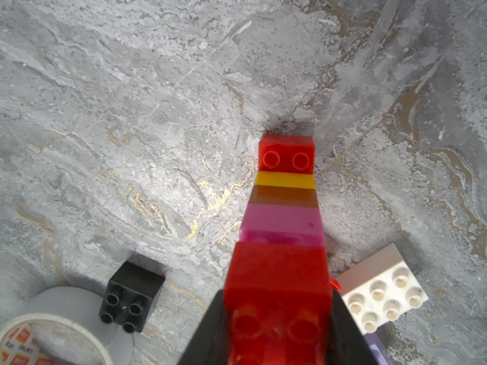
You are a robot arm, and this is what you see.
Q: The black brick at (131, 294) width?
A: 30 mm
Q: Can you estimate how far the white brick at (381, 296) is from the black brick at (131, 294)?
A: 159 mm
